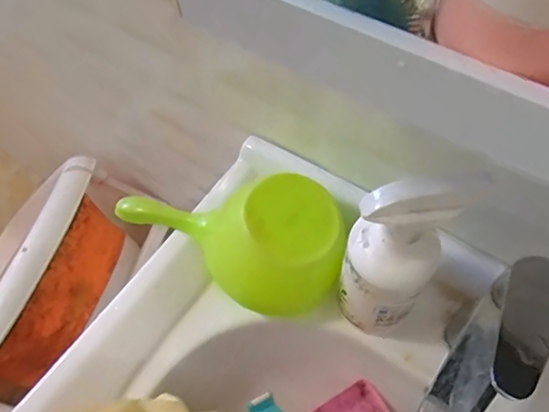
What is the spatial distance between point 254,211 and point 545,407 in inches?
12.11

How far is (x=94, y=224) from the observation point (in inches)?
32.99

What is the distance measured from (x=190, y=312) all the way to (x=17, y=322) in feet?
1.23

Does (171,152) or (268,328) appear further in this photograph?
(171,152)

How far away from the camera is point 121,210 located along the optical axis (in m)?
0.54

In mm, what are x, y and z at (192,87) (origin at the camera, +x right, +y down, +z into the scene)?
(-97, -140, 606)

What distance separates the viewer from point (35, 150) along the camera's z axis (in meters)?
1.37

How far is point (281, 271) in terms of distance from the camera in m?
0.45

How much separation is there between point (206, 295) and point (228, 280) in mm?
41

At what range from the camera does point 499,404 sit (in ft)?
1.54

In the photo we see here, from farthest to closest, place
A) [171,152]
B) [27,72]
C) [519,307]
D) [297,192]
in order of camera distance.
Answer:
[27,72], [171,152], [297,192], [519,307]

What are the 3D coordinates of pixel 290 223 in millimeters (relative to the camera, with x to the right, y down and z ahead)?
(14, 16, 455)

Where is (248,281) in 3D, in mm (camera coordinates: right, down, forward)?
(-24, 70, 468)

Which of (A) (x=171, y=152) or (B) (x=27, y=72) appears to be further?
(B) (x=27, y=72)

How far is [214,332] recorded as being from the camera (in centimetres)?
49.6

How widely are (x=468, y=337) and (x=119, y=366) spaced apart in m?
0.30

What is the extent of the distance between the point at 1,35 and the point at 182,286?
95.9 cm

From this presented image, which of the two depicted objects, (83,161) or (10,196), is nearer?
(83,161)

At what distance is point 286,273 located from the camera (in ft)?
1.48

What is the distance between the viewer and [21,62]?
1220mm

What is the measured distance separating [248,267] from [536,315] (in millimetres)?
230

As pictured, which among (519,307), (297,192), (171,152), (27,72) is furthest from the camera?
(27,72)

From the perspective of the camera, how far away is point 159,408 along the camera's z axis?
40.6cm
